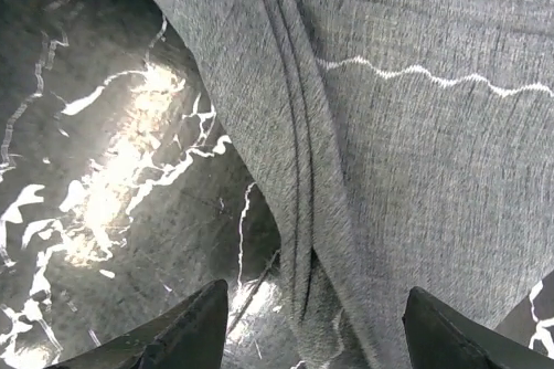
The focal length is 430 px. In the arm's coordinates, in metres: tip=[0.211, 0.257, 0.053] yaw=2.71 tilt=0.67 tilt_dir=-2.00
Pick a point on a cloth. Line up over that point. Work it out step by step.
Cloth: at (438, 130)
Going straight down, the gripper lands at: (312, 287)
Gap right in the picture ≈ 0.049 m
Gap up in the picture ≈ 0.057 m
Picture right, in the arm's axes = (cos(yaw), sin(yaw)) = (cos(2.71), sin(2.71)) = (-0.908, 0.418)
Picture up, in the arm's axes = (-sin(yaw), cos(yaw)) = (-0.418, -0.908)
Move = gap right · picture right + gap up · picture up = 0.049 · (-0.908, 0.418) + 0.057 · (-0.418, -0.908) = (-0.068, -0.031) m
New position = tip + move = (0.211, 0.257) + (-0.068, -0.031) = (0.143, 0.226) m
Distance to move = √((-0.068)² + (-0.031)²) = 0.075 m
Already lined up (within 0.02 m)? 0.075 ≥ 0.02, so no
